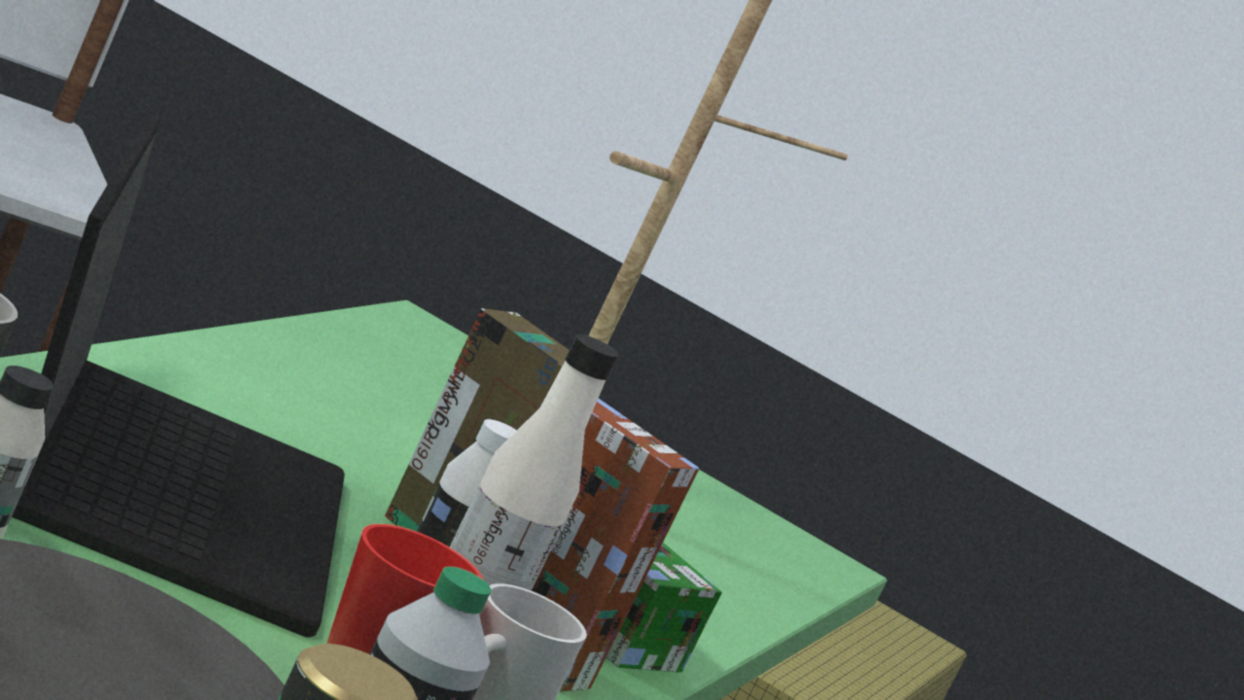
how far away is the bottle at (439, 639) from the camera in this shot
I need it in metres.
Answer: 1.54
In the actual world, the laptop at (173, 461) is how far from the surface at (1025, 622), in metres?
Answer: 3.47
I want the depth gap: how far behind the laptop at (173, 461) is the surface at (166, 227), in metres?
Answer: 3.16
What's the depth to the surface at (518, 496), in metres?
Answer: 1.75
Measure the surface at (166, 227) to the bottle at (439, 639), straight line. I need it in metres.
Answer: 3.59
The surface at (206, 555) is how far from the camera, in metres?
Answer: 1.75
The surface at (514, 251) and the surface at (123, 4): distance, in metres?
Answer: 2.61
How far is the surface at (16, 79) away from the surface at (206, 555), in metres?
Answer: 3.97
